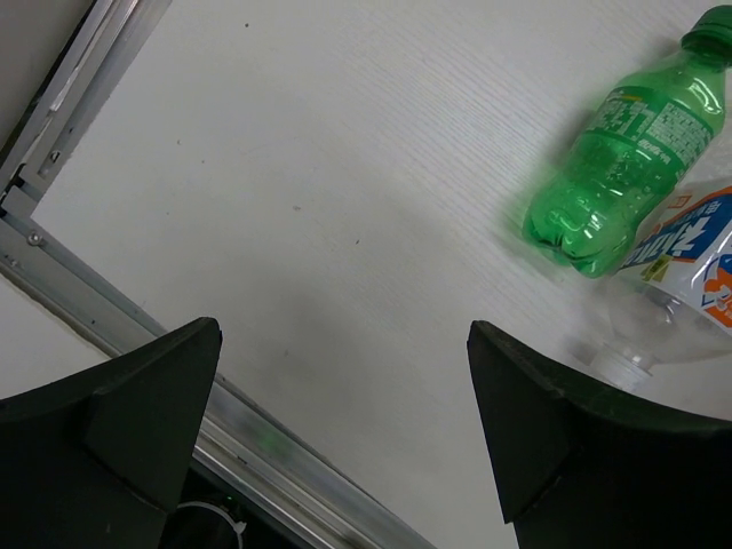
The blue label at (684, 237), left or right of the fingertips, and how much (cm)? right by 19.0 centimetres
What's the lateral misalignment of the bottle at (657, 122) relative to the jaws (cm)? right by 16.0 centimetres
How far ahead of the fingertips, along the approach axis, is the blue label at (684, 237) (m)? approximately 0.097 metres
